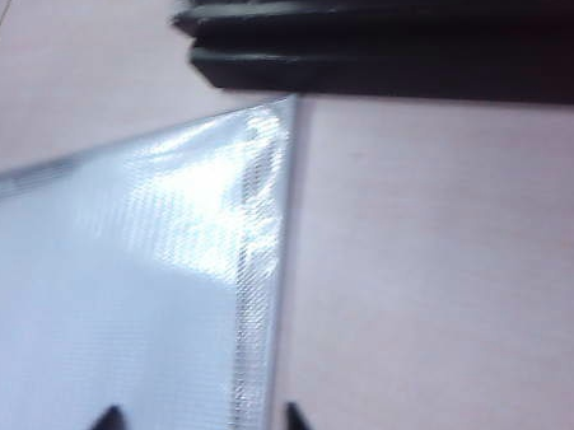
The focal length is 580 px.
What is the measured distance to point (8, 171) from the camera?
0.430m

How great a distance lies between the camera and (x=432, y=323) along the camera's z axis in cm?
21.3

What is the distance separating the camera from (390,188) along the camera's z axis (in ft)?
0.787

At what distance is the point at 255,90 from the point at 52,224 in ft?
0.553

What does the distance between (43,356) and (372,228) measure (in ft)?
0.699

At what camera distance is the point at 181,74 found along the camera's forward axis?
1.132 feet

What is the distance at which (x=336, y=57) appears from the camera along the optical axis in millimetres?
243

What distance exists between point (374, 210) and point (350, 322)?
0.153 ft

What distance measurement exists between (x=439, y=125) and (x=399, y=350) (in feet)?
0.297

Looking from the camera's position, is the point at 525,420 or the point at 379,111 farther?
the point at 379,111

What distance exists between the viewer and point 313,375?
0.233 meters

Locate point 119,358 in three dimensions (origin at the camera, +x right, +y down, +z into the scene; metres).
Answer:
(-0.086, 0.073, 0.299)

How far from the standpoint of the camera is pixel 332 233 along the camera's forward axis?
249 millimetres

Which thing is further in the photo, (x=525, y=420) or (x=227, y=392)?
(x=227, y=392)

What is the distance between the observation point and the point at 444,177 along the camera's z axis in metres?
0.228

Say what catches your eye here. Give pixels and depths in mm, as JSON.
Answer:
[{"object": "books", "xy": [421, 24], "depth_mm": 213}]

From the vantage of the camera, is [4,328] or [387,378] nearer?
[387,378]

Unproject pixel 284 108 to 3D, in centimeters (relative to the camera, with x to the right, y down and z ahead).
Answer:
(-0.1, -5.3, 28.6)
